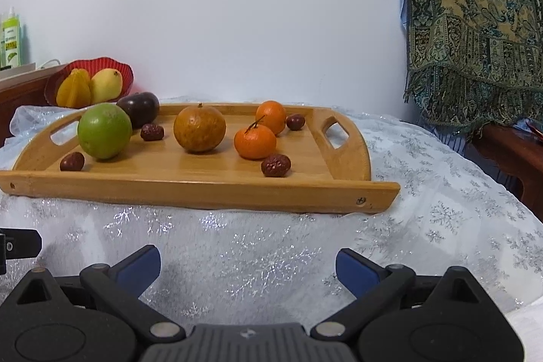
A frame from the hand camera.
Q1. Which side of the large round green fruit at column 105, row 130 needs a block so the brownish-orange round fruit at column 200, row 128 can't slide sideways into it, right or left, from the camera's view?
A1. Right.

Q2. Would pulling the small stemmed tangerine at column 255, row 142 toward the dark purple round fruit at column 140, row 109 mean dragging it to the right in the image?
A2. No.

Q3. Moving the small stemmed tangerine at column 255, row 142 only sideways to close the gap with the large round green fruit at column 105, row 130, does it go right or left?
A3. Left.

